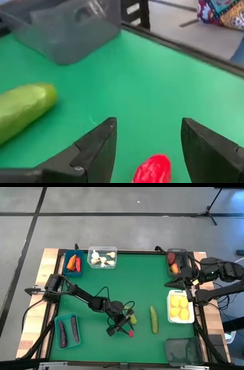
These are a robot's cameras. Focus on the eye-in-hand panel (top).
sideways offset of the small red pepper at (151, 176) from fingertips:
0.4 centimetres right
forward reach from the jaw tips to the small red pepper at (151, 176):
2.0 centimetres
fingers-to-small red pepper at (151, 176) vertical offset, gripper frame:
5.2 centimetres down
